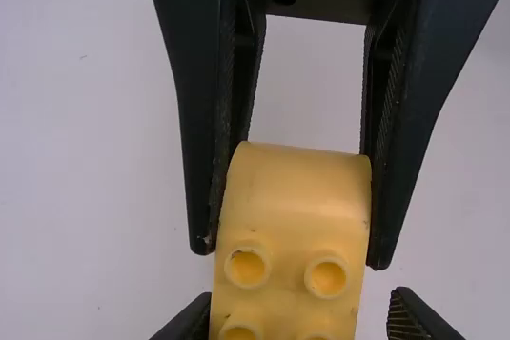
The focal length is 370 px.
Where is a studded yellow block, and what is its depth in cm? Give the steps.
Location: (295, 230)
Opposite edges: (217, 248), (364, 267)
Size in the image = √((364 - 217)² + (267 - 248)²) = 148 px
Real size ≈ 3.1 cm
Depth = focal length · real size / size in the image = 370 · 3.1 / 148 = 7.8 cm
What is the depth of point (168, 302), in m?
0.242
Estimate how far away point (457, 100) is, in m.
0.329
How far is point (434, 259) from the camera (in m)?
0.276
